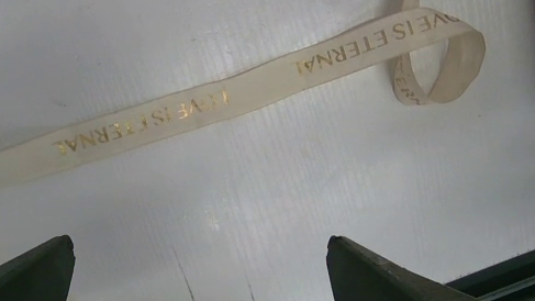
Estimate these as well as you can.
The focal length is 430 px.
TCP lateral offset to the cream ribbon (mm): 117 to the right
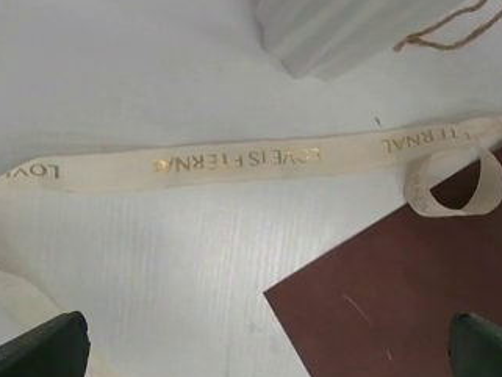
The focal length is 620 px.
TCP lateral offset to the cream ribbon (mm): 102 to the right
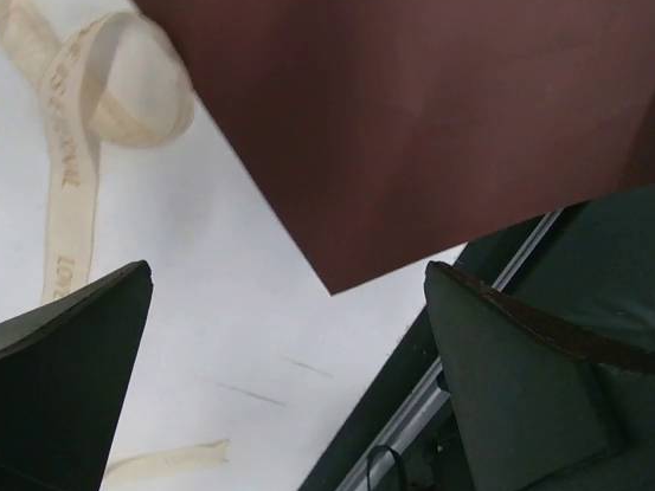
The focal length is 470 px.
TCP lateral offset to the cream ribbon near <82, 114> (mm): 100 to the left
